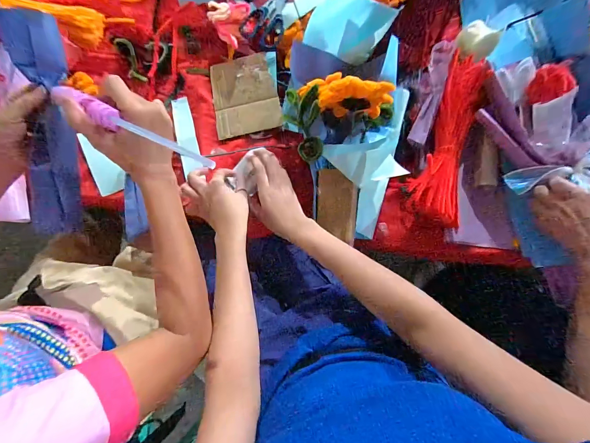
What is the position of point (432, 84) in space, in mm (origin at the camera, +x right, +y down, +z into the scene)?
(246, -245, 533)

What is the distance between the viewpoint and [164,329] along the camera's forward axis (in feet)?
1.053

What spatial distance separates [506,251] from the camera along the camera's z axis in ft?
1.628

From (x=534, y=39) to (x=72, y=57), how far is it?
874 millimetres

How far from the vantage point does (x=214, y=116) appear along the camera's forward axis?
57.5 cm

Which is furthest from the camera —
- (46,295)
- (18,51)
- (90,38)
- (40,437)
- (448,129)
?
(90,38)

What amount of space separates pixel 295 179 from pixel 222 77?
0.242 meters

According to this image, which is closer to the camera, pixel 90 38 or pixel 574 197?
pixel 574 197

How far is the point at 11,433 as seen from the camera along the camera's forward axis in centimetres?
20.8

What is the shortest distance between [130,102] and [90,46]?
1.343ft

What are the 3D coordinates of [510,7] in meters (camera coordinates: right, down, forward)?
(0.426, -0.423, 0.587)

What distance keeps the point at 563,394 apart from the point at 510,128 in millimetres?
411

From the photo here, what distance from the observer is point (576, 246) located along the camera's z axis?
0.400m

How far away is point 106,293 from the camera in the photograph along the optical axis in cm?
48.1

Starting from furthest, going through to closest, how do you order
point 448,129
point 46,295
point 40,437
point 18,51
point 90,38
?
1. point 90,38
2. point 448,129
3. point 46,295
4. point 18,51
5. point 40,437

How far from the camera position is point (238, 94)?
565mm

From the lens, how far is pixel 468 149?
0.528m

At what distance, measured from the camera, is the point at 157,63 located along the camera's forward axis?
22.26 inches

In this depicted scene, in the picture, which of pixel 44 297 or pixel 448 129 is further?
pixel 448 129

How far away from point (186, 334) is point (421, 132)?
1.580ft

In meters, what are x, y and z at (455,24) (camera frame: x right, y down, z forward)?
(0.304, -0.374, 0.565)

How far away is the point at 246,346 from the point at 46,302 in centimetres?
30.9
